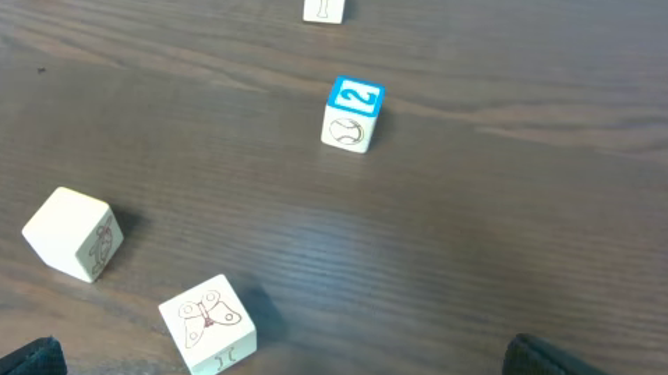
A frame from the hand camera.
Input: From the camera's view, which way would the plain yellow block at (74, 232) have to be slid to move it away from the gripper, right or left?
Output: Left
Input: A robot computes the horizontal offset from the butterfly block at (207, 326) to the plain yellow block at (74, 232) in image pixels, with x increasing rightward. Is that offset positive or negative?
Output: Negative
